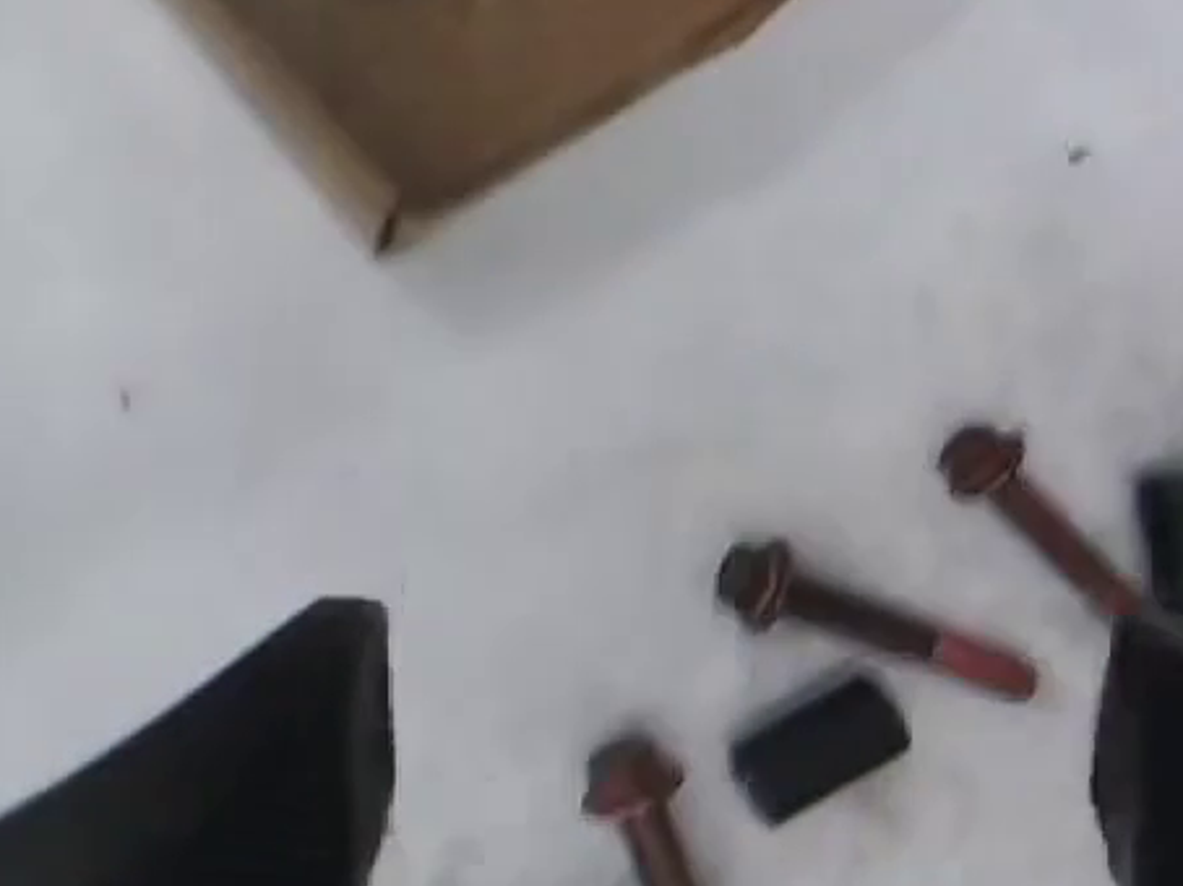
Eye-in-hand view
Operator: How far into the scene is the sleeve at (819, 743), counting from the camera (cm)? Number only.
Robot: 24.8
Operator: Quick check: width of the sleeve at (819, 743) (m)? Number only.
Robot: 0.019
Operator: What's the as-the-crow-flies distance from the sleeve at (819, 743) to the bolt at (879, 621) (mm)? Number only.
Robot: 28
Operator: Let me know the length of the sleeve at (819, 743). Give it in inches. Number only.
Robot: 1.4
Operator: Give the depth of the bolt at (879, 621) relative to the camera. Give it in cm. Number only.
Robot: 26.2
